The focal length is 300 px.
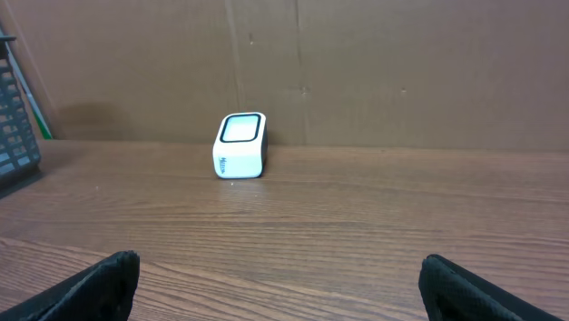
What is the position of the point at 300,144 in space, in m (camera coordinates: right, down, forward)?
(0.036, -0.037, 0.663)

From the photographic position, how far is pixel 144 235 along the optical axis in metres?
0.416

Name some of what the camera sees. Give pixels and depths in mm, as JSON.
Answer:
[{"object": "scanner", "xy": [240, 145], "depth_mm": 524}, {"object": "brown wall", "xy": [357, 60], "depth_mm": 552}]

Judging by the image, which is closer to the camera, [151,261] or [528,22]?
[151,261]

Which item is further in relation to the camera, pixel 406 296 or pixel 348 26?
pixel 348 26

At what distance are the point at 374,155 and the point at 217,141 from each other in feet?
0.994

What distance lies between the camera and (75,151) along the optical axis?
771 mm

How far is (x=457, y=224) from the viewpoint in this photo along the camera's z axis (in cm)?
37.7

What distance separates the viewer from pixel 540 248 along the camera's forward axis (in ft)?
1.074

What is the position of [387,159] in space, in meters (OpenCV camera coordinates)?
(0.195, -0.002, 0.557)

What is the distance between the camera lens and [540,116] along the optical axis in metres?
0.507

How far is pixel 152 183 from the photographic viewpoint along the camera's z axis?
0.558 m

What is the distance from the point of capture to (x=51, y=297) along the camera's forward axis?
0.063 metres

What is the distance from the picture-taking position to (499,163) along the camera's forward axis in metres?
0.505

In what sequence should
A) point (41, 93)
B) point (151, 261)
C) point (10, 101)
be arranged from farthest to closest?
point (41, 93), point (10, 101), point (151, 261)

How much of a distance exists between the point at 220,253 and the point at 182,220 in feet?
0.341

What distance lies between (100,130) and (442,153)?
2.923ft

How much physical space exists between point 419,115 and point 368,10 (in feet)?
0.704
